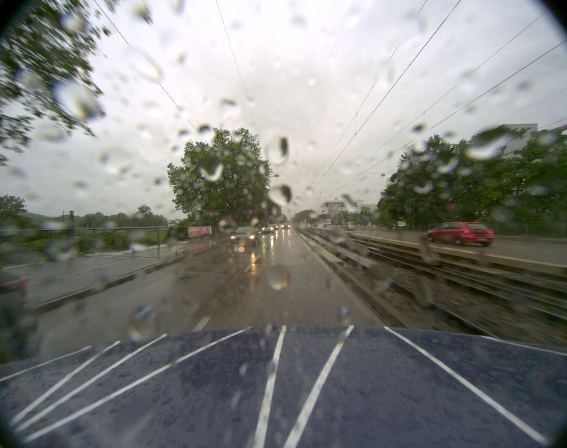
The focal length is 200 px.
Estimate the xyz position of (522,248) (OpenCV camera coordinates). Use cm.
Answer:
(1327, 126, 1111)

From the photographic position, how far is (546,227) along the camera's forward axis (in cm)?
1898

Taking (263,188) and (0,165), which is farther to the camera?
(263,188)

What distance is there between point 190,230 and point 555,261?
20252mm

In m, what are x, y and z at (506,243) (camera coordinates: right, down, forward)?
(11.25, 0.88, 10.12)

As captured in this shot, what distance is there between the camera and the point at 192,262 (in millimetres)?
8598

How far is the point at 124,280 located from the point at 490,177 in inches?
1523

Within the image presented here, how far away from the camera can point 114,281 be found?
5.65m

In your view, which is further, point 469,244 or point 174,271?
point 469,244

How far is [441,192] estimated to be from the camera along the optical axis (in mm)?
29860

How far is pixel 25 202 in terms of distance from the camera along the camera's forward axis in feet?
147

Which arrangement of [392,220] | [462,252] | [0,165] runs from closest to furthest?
[0,165], [462,252], [392,220]

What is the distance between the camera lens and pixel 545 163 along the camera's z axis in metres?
20.7

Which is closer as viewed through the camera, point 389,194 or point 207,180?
point 207,180

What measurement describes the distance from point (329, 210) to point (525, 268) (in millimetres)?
65558

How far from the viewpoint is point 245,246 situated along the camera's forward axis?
12825 mm

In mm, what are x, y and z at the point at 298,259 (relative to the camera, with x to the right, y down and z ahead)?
(601, 1411, 8512)

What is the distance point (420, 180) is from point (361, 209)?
2371 centimetres

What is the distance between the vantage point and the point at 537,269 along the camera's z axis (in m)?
6.18

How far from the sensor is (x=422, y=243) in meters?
13.8

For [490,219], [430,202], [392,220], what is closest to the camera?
[490,219]

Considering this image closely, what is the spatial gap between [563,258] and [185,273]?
14852 millimetres

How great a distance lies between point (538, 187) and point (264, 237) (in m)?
30.5
